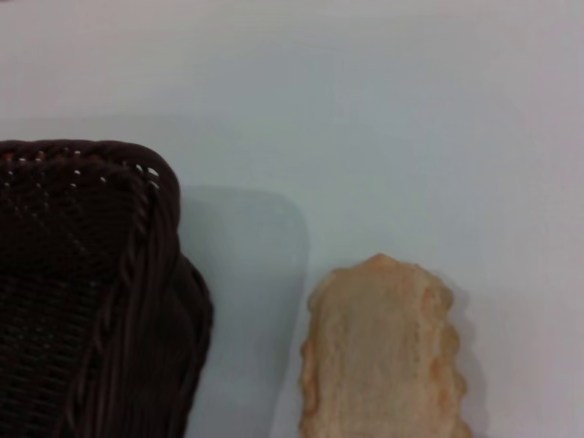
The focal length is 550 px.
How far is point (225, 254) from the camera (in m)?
0.311
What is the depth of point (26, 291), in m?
0.334
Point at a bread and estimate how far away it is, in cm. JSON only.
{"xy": [383, 357], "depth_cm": 21.0}
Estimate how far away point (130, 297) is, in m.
0.189
